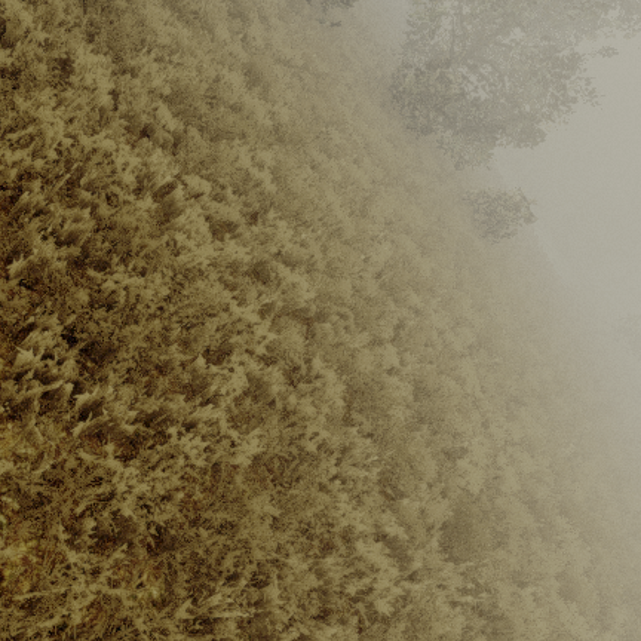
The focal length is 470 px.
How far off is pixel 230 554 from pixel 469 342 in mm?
8631

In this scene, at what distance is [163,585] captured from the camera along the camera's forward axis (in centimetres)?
362

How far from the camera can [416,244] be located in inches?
482

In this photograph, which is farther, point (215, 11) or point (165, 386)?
point (215, 11)

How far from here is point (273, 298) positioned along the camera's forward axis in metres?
5.74

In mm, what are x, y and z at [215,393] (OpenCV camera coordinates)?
(-1052, 711, 4672)

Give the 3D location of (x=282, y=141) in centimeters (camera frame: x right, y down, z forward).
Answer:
(-73, -340, 871)

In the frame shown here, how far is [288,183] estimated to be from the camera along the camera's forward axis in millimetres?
7698

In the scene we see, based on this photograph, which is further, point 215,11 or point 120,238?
point 215,11

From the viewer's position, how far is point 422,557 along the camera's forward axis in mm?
5874

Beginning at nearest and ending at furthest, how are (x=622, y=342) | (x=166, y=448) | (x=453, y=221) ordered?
(x=166, y=448) → (x=453, y=221) → (x=622, y=342)

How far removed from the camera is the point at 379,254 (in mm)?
9720

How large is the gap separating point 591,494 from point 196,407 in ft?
39.9

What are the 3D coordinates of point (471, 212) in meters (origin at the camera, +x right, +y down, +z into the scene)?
(6.20, -4.60, 20.52)

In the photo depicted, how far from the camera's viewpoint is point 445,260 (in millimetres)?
13055

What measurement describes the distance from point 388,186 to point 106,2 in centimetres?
831

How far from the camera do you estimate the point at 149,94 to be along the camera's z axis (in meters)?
5.98

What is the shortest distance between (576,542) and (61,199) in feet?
34.6

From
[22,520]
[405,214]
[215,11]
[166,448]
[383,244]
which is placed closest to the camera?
[22,520]

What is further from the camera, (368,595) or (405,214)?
(405,214)

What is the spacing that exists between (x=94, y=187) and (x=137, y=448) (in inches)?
106

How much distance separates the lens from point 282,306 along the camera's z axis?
6431mm

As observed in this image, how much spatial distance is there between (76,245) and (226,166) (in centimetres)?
260
